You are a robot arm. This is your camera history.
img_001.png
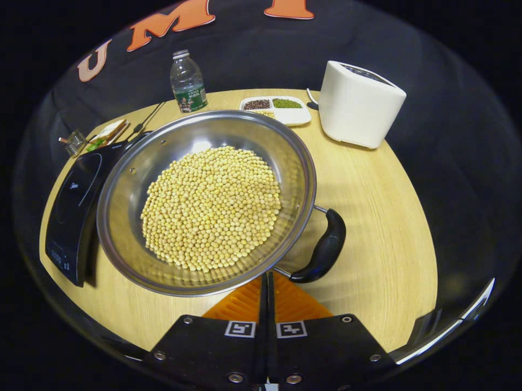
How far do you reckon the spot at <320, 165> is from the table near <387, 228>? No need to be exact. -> 165 mm
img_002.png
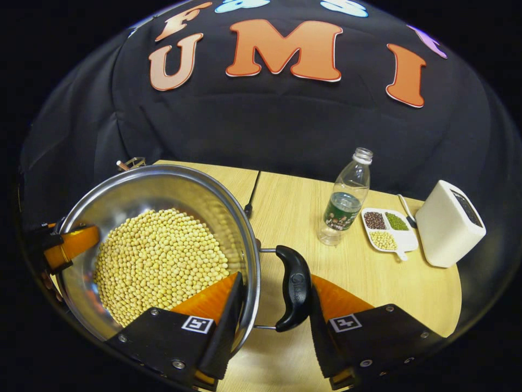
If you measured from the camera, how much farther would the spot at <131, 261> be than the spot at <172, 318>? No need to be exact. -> 105 mm
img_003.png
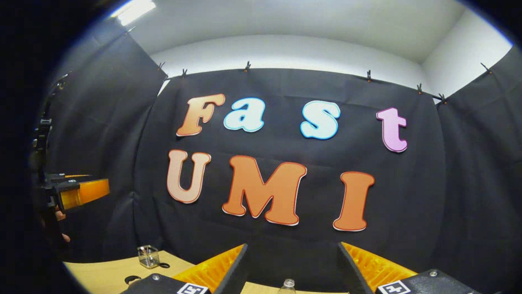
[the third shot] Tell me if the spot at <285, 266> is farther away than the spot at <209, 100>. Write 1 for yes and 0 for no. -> 0
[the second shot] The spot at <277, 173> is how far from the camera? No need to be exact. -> 687 mm
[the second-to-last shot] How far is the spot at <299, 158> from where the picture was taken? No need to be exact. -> 625 mm
